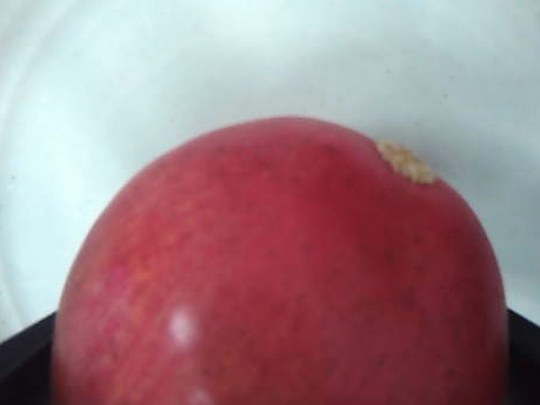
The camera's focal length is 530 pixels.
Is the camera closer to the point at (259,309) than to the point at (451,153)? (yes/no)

yes

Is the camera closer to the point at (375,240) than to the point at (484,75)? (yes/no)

yes

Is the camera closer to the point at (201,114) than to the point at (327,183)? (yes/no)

no

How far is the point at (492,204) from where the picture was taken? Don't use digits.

thirteen centimetres

